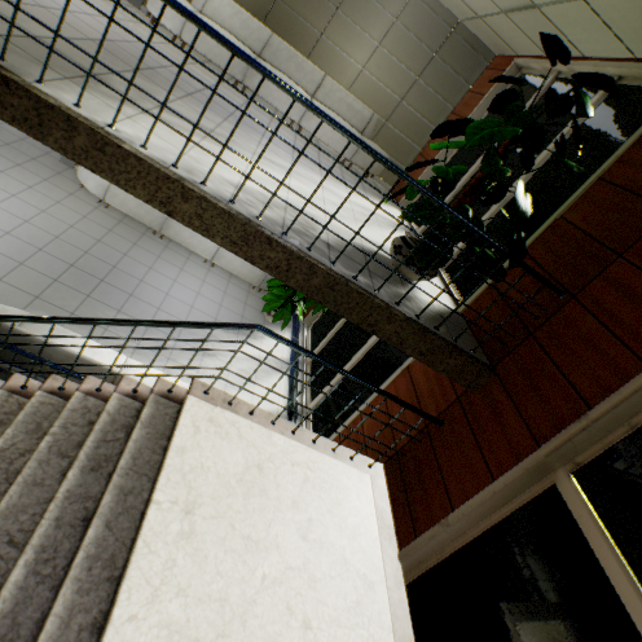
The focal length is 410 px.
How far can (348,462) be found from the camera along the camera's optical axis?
468cm

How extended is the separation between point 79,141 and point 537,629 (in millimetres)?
4647

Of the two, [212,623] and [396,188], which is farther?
[396,188]

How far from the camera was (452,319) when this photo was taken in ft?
15.2

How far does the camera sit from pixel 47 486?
328cm

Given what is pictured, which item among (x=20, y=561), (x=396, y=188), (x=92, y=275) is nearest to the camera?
(x=20, y=561)

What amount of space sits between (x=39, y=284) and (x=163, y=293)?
197cm

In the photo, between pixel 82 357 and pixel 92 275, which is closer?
pixel 82 357

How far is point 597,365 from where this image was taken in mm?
3297

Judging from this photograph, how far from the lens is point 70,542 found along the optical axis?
2.98m

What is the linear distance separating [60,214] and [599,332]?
8343mm

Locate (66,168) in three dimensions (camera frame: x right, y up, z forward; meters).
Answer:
(-5.37, 3.24, 8.52)

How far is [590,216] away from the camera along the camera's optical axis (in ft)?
13.1

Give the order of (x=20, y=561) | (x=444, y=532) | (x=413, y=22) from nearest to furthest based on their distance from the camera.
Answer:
(x=20, y=561) → (x=444, y=532) → (x=413, y=22)

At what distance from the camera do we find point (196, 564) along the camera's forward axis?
9.90 ft

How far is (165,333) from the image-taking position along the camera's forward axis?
6923 mm

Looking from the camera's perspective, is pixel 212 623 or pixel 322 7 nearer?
pixel 212 623

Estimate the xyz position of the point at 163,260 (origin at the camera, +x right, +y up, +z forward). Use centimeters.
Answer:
(-317, 125, 830)

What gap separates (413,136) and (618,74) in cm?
423

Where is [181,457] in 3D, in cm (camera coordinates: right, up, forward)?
(-113, -109, 351)

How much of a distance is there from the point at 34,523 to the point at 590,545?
3869 millimetres

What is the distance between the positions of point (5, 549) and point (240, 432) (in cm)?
180

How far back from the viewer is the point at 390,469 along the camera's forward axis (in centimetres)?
486
